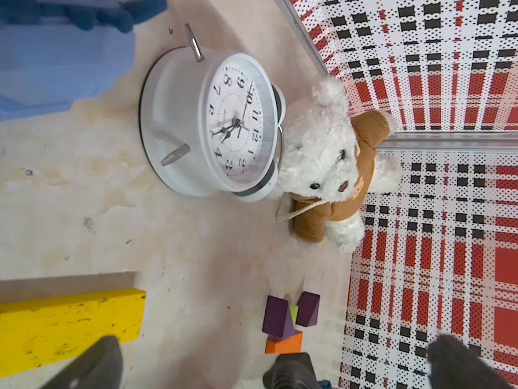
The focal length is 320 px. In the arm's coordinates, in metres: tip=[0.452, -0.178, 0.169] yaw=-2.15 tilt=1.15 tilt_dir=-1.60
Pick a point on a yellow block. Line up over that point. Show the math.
Yellow block: at (23, 336)
Where the gripper would land: (16, 282)
Error right in the image ≈ -0.002 m
Error up in the image ≈ -0.022 m
Image right, in the arm's axes = (cos(yaw), sin(yaw)) = (cos(-2.15), sin(-2.15)) = (-0.547, -0.837)
Image up, in the arm's axes = (-sin(yaw), cos(yaw)) = (0.837, -0.547)
Move = error right × image right + error up × image up = -0.002 × (-0.547, -0.837) + (-0.022) × (0.837, -0.547) = (-0.017, 0.014) m
New position = tip + move = (0.452, -0.178) + (-0.017, 0.014) = (0.435, -0.164) m
Length of the move = √((-0.017)² + 0.014²) = 0.022 m
Lined up already (within 0.02 m)? 0.022 ≥ 0.02, so no
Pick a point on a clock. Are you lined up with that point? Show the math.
Clock: at (211, 107)
Where the gripper would land: (16, 282)
Error right in the image ≈ 0.095 m
Error up in the image ≈ 0.099 m
Image right, in the arm's axes = (cos(yaw), sin(yaw)) = (cos(-2.15), sin(-2.15)) = (-0.547, -0.837)
Image up, in the arm's axes = (-sin(yaw), cos(yaw)) = (0.837, -0.547)
Move = error right × image right + error up × image up = 0.095 × (-0.547, -0.837) + 0.099 × (0.837, -0.547) = (0.031, -0.134) m
New position = tip + move = (0.452, -0.178) + (0.031, -0.134) = (0.483, -0.312) m
Length of the move = √(0.031² + (-0.134)²) = 0.138 m
Lined up (within 0.02 m)? 0.138 ≥ 0.02, so no
